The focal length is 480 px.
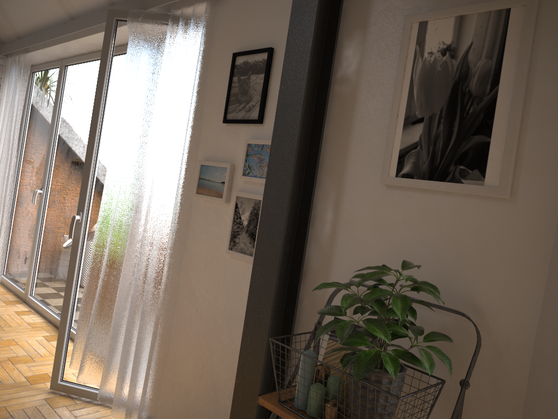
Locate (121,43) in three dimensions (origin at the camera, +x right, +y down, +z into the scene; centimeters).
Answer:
(-92, -85, 282)

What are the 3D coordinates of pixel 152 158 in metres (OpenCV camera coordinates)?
(-0.69, -0.17, 2.62)

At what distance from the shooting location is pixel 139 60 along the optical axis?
271cm

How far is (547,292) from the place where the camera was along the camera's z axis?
1240 millimetres

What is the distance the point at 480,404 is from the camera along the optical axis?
4.43 ft

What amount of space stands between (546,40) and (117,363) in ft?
8.06

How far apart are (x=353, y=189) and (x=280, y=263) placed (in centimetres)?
37

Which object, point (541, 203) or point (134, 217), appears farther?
point (134, 217)

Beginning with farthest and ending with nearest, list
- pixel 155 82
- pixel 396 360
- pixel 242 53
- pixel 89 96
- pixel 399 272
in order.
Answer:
pixel 89 96 > pixel 155 82 > pixel 242 53 > pixel 399 272 > pixel 396 360

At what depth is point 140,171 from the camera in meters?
2.70

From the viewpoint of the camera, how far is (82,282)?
2.82 meters

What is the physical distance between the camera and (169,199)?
2.47 metres

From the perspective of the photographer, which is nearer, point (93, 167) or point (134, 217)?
point (134, 217)

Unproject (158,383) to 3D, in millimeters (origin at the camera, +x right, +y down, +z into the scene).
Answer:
(-592, 959, 2379)

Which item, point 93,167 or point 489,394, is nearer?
point 489,394

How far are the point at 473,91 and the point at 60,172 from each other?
3767mm

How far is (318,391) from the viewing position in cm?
135

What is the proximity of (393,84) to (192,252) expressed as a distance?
4.15 ft

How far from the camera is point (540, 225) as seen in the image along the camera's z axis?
1.29m

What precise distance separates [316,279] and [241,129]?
794 millimetres

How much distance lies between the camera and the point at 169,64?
2.63 m

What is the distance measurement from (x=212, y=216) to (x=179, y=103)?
0.64 meters

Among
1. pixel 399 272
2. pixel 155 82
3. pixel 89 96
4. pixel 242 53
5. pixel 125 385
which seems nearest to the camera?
pixel 399 272
